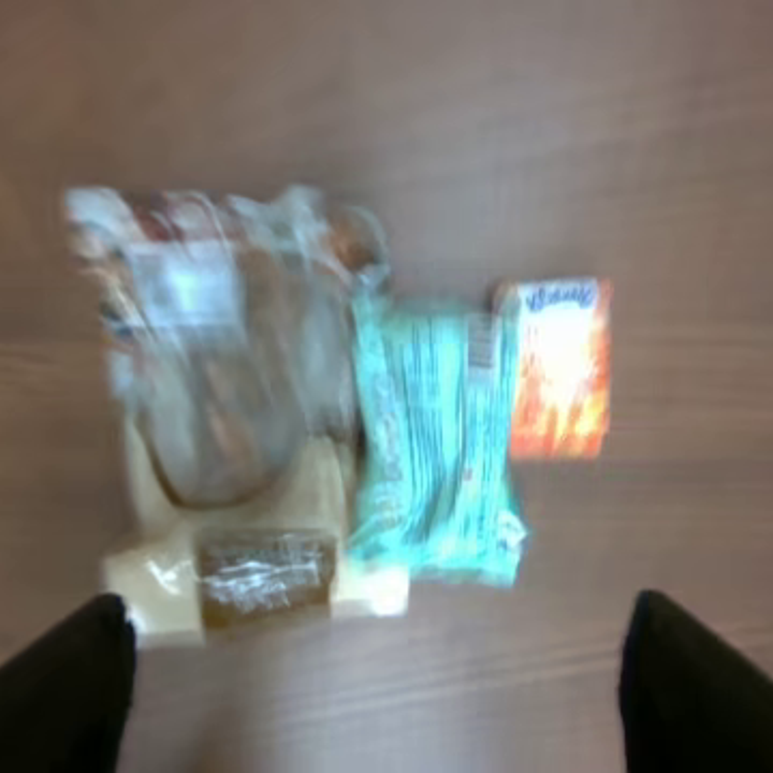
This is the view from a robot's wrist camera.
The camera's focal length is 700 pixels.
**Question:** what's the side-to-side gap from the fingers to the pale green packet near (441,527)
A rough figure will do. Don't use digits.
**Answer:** Four centimetres right.

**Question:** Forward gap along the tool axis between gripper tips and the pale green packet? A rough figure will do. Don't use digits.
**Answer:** Eighteen centimetres.

